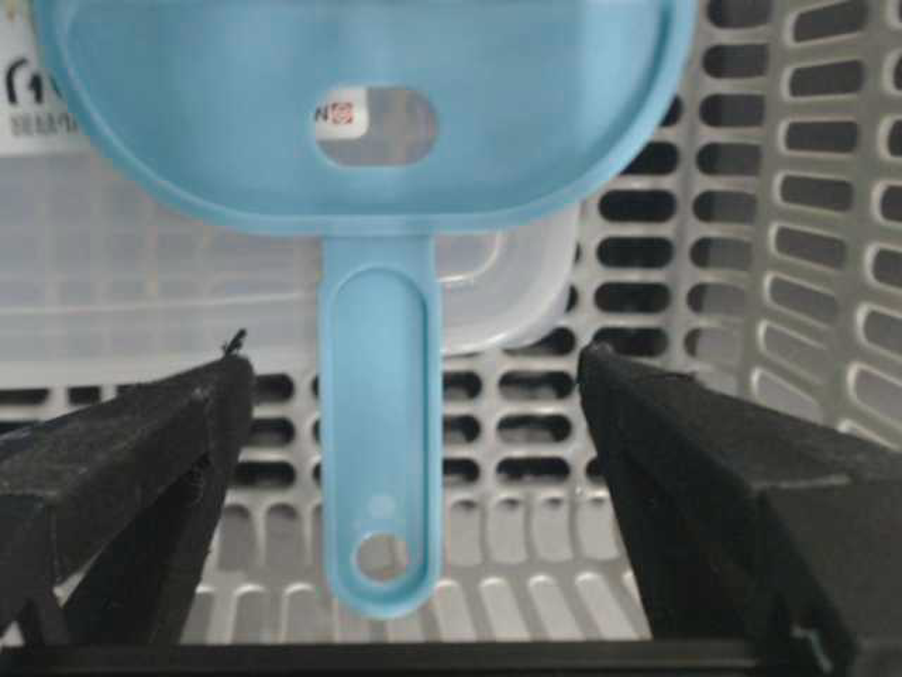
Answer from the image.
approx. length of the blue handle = 8.1 cm.
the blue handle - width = 2.6 cm.
